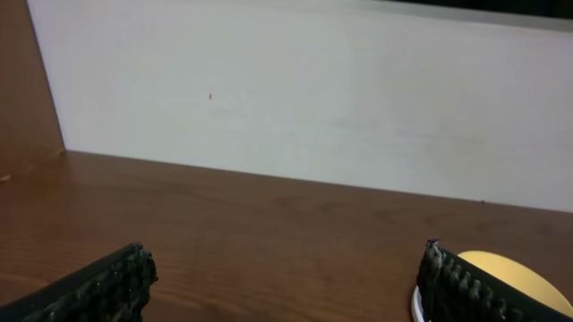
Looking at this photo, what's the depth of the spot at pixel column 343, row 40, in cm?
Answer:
53.5 cm
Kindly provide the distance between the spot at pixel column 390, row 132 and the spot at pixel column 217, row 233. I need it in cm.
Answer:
39.2 cm
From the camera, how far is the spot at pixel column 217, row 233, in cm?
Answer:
46.6 cm
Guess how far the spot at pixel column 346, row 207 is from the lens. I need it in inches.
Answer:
22.6 in
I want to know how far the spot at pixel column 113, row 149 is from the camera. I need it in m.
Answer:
0.657 m
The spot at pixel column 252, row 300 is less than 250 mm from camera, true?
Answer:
No
